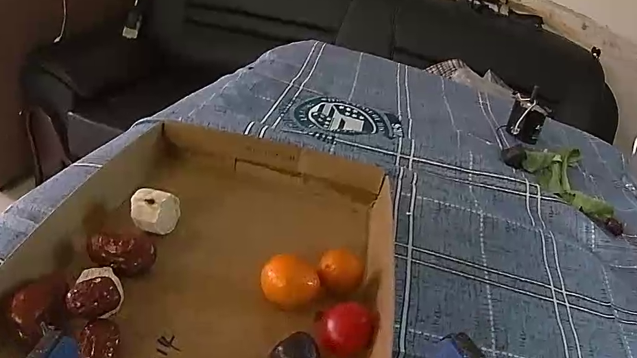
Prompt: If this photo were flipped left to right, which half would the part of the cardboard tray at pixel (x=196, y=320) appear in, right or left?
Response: right

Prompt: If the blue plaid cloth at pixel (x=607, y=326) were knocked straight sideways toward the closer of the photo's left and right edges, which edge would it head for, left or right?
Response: right

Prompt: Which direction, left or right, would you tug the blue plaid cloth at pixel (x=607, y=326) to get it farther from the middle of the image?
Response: right

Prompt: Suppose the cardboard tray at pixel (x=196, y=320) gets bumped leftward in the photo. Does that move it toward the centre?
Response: no

